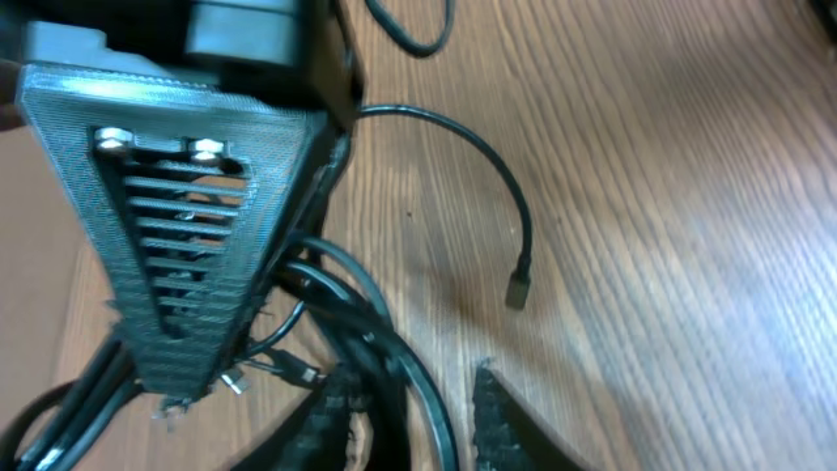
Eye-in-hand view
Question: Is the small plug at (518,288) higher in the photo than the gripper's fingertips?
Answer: yes

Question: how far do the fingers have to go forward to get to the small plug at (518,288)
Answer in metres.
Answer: roughly 0.185 meters

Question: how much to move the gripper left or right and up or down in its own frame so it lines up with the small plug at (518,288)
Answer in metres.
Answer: 0.070 meters to the right; 0.095 meters down

